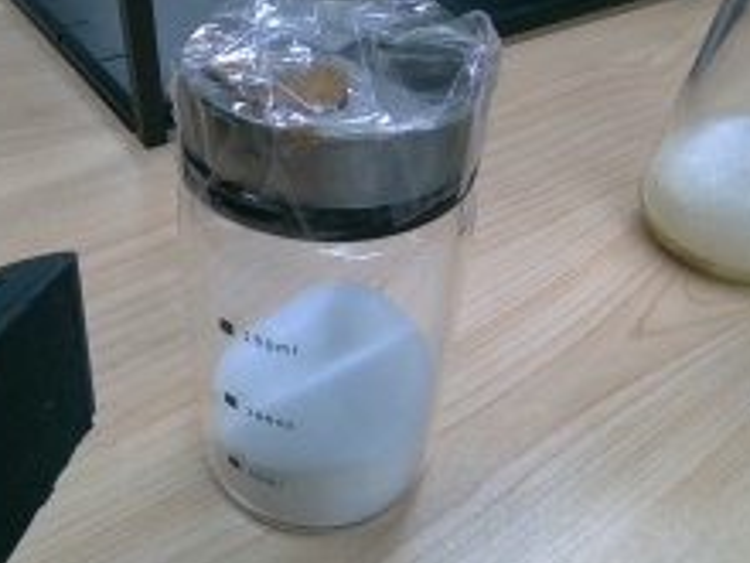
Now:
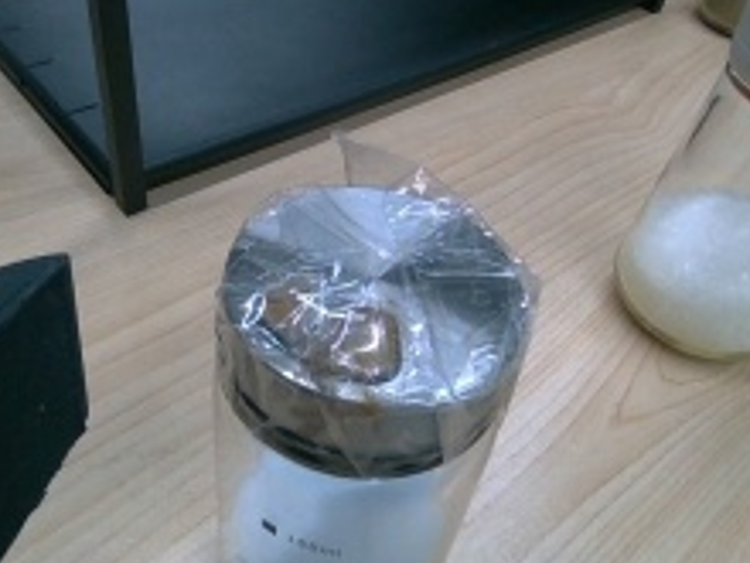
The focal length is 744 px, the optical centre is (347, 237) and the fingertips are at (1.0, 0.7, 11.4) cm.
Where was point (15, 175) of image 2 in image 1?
[44, 115]
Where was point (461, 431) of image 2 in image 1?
[415, 193]
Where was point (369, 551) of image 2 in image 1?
[332, 347]
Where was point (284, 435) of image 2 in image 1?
[228, 189]
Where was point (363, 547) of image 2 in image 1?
[323, 342]
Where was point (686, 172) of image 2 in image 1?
[713, 86]
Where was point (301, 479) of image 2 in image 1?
[259, 268]
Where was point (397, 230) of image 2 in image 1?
[362, 21]
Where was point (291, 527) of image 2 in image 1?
[247, 321]
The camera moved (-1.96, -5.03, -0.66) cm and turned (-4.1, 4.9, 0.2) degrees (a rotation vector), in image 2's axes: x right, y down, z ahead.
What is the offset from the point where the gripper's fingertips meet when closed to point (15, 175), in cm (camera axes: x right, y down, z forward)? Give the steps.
In image 1: (44, 115)
Lens distortion: small
With the camera's turn undone = (44, 115) rotated by (4.1, -4.9, -0.2) degrees = (-39, 55)
Disparity in y = 55 - 175 = -120 px
Pixels from centre = 55 - 237 = -182 px
Depth = (focal length * move down - pixels from centre * move ahead) / disparity = (744 * (-5.03) - (-182) * (-0.66)) / (-120) = (-3742.32 - 120.12) / (-120) = -3862.44 / (-120) = 32.2 cm
Right of the camera = (x - centre x) * depth / focal length = (15 - 347) * 32.2 / 744 = -14.4 cm
Down from the camera = (y - centre y) * depth / focal length = (175 - 237) * 32.2 / 744 = -2.7 cm
From the fingertips = (right, down, depth) - fingertips = (-14.4, -2.7, 32.2) - (1.0, 0.7, 11.4) = (-15.4, -3.4, 20.8) cm
Would the fingertips close on that exact spot? no
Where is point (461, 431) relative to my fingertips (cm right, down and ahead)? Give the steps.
In image 1: (415, 193)
Lens distortion: small
With the camera's turn undone = (415, 193) rotated by (4.1, -4.9, -0.2) degrees = (351, 139)
Disparity in y = 139 - 431 = -292 px
Pixels from centre = 139 - 237 = -98 px
Depth = (focal length * move down - pixels from centre * move ahead) / disparity = (744 * (-5.03) - (-98) * (-0.66)) / (-292) = (-3742.32 - 64.68) / (-292) = -3807 / (-292) = 13.0 cm
Right of the camera = (x - centre x) * depth / focal length = (461 - 347) * 13.0 / 744 = 2.0 cm
Down from the camera = (y - centre y) * depth / focal length = (431 - 237) * 13.0 / 744 = 3.4 cm
From the fingertips = (right, down, depth) - fingertips = (2.0, 3.4, 13.0) - (1.0, 0.7, 11.4) = (1.0, 2.7, 1.6) cm
Would the fingertips close on that exact spot? no
